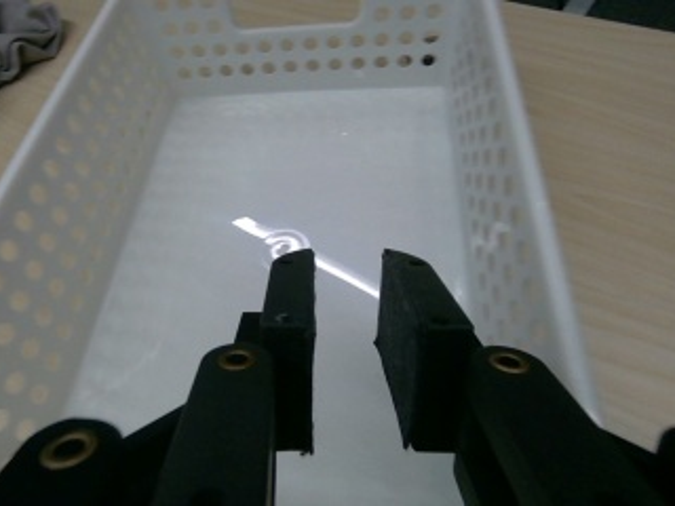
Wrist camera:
How much distance lies between the point at (x=228, y=338) and the basket wall located at (x=34, y=275), point to point?

That's roughly 9.3cm.

What is the true 3D distance from the point at (x=45, y=230) to the point at (x=600, y=68)?

Roughly 34.7cm.

What is the direct line distance between the point at (x=477, y=382) and the point at (x=528, y=384)?

My estimate is 0.7cm.

Q: distance between the point at (x=344, y=481) and the point at (x=138, y=32)?

Just about 28.1cm.

